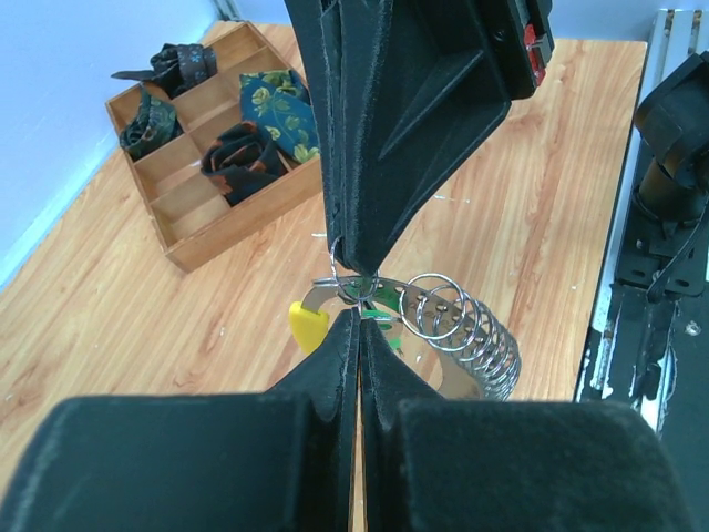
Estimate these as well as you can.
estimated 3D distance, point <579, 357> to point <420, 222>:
21.2 centimeters.
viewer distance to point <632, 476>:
3.1 centimeters.
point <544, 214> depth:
46.0 centimeters.
